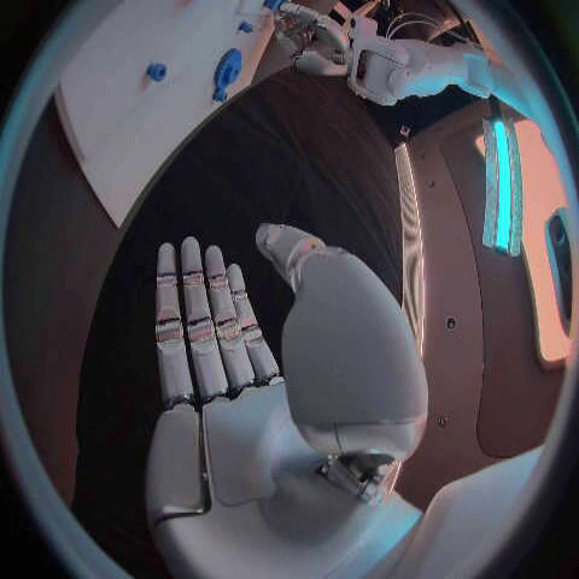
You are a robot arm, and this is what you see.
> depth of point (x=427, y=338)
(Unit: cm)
128.6cm.
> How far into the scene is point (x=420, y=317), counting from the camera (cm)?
140.5cm.
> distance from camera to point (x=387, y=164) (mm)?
1672mm.
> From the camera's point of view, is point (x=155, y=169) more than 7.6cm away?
Yes.
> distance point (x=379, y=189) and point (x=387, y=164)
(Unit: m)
0.724m.
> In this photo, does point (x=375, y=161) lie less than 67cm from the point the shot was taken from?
No.
